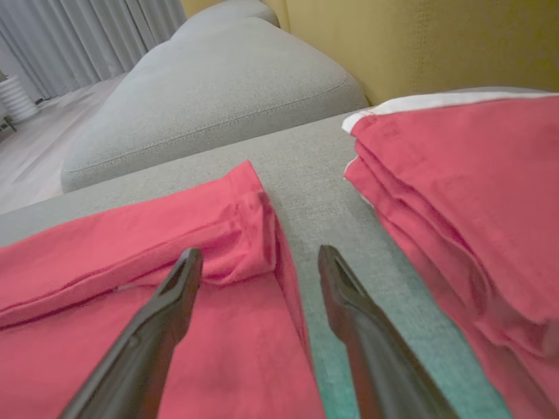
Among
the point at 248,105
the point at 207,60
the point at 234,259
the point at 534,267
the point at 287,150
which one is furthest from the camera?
the point at 207,60

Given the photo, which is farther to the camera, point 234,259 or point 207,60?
point 207,60

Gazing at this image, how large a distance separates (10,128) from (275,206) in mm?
3435

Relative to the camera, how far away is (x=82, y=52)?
2968 millimetres

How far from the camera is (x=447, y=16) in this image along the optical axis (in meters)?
0.36

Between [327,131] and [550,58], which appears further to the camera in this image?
[550,58]

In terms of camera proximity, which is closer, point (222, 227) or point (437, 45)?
point (222, 227)

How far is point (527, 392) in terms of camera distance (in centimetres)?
8.7

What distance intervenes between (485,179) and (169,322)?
12.5 centimetres

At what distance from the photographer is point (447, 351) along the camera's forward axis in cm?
10.5

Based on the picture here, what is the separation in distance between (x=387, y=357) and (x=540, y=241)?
71mm

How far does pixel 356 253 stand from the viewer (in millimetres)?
146

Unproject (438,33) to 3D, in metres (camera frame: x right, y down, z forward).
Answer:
(0.193, -0.215, 0.375)

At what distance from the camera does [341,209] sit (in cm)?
17.4

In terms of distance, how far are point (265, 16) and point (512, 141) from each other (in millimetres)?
1581

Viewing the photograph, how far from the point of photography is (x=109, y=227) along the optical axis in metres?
0.16

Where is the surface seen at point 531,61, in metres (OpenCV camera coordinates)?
(0.326, -0.191, 0.395)

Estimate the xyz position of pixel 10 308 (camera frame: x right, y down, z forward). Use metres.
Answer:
(-0.138, 0.050, 0.129)

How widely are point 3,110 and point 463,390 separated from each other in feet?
10.88

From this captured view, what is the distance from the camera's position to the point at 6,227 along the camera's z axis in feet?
0.81

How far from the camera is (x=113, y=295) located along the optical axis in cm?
13.6

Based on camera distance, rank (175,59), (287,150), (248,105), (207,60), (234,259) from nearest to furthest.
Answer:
1. (234,259)
2. (287,150)
3. (248,105)
4. (207,60)
5. (175,59)

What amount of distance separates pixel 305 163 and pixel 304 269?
0.346 feet
